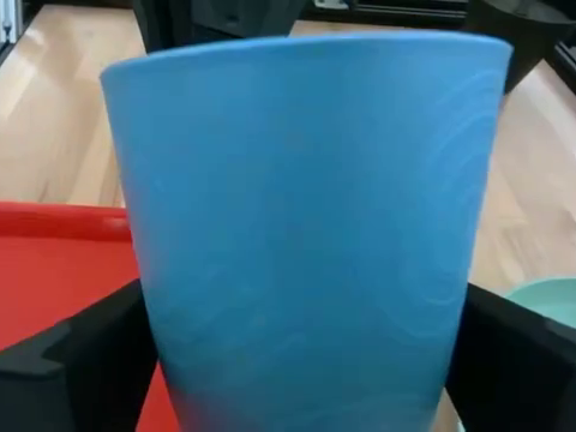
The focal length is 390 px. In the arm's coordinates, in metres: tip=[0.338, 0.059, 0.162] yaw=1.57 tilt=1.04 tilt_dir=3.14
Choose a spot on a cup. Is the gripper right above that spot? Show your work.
Cup: pixel (303, 143)
Going straight down, the gripper lands at: (261, 421)
Error right in the picture: about -0.004 m
Error up in the picture: about -0.014 m (measured in the arm's xy plane; from this camera angle, the point appears above the landing spot)
Picture right, in the arm's axes = (cos(yaw), sin(yaw)) = (cos(1.57), sin(1.57)) = (0.001, 1.000)
Picture up, in the arm's axes = (-sin(yaw), cos(yaw)) = (-1.000, 0.001)
Move = error right * picture right + error up * picture up = -0.004 * (0.001, 1.000) + (-0.014) * (-1.000, 0.001) = (0.014, -0.004) m
Goal = tip + move = (0.338, 0.059) + (0.014, -0.004) = (0.352, 0.055) m
Distance to move = sqrt(0.014^2 + (-0.004)^2) = 0.015 m
Lined up (within 0.02 m)? 0.015 < 0.02, so yes
